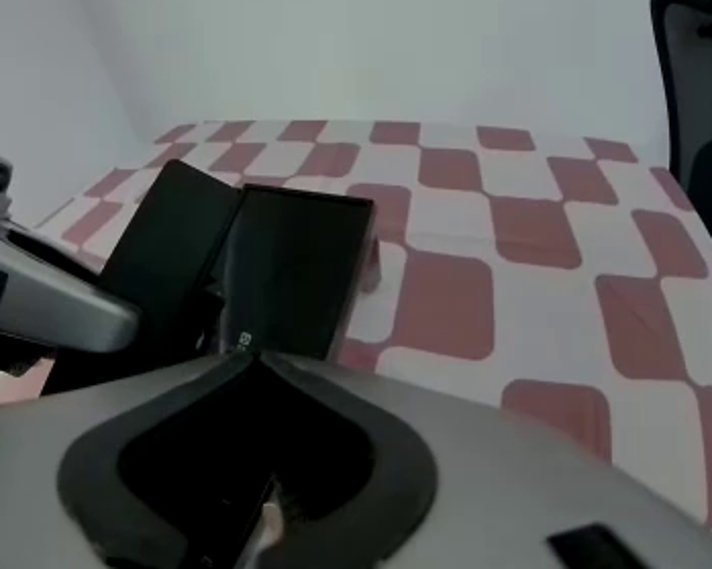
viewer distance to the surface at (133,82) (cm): 93.2
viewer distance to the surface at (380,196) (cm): 30.3
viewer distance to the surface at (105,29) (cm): 71.8
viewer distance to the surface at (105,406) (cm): 5.9
